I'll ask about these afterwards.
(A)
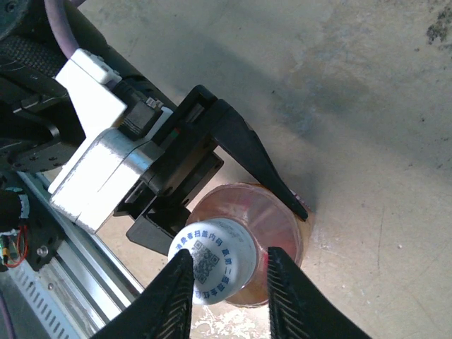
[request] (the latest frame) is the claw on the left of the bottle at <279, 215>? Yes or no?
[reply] Yes.
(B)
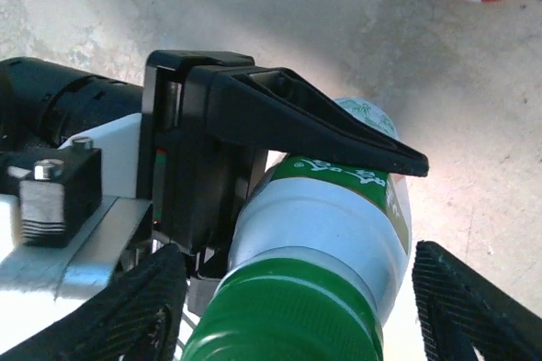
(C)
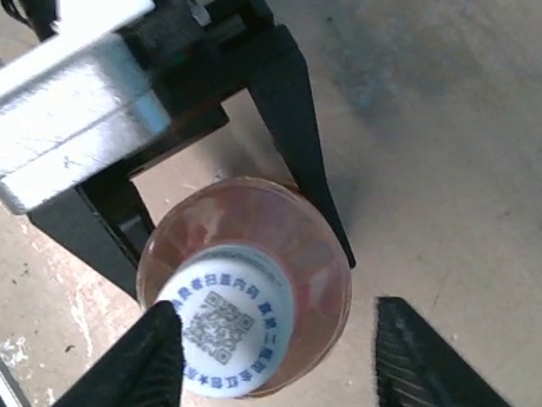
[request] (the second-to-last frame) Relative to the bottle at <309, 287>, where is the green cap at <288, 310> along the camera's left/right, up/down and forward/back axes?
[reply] Left: 0.004 meters / down: 0.002 meters / back: 0.005 meters.
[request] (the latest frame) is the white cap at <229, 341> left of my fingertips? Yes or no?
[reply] Yes.
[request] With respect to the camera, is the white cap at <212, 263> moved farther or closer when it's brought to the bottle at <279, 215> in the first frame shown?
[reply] Farther.
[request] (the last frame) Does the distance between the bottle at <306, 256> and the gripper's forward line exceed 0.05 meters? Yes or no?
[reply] No.
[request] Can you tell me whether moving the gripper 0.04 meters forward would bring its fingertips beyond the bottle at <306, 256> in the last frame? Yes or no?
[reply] No.
